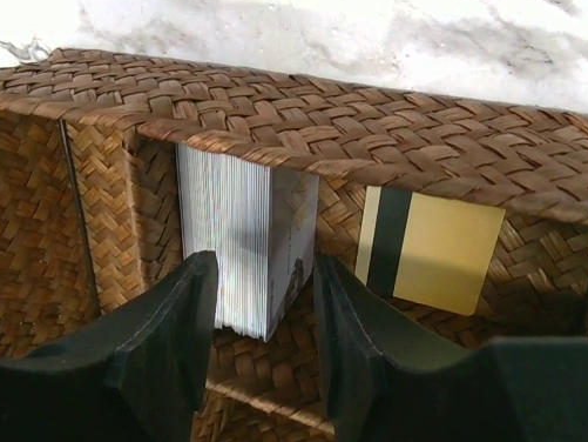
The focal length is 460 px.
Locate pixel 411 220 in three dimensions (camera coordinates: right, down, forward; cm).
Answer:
(4.9, 0.0, 19.3)

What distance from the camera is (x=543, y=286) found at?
18.6 centimetres

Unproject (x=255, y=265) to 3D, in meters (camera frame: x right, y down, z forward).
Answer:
(-0.014, 0.016, 0.164)

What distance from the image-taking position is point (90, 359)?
6.4 centimetres

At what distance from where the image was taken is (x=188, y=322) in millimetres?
103

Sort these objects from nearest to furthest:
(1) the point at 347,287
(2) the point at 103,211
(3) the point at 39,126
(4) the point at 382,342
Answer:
(4) the point at 382,342, (1) the point at 347,287, (3) the point at 39,126, (2) the point at 103,211

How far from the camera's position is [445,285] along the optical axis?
0.660ft

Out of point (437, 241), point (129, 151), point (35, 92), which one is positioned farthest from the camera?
point (437, 241)

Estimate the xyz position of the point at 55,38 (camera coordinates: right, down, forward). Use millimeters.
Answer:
(-117, -89, 219)

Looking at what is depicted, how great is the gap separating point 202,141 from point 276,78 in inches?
2.66

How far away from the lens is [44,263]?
0.829ft

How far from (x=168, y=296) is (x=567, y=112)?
0.466 ft

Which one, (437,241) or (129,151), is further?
(437,241)

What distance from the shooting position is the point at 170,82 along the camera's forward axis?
0.166 metres

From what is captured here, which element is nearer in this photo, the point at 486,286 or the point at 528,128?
the point at 528,128

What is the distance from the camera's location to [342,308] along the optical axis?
9.7 cm

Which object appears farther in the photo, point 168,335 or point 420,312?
point 420,312

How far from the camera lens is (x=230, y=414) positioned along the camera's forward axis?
0.262 m

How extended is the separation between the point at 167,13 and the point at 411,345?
0.581ft

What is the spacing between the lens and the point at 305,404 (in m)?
0.160

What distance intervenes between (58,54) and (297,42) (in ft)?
0.373

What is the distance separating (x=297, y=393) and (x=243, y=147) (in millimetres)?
92

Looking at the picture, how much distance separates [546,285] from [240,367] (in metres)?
0.125
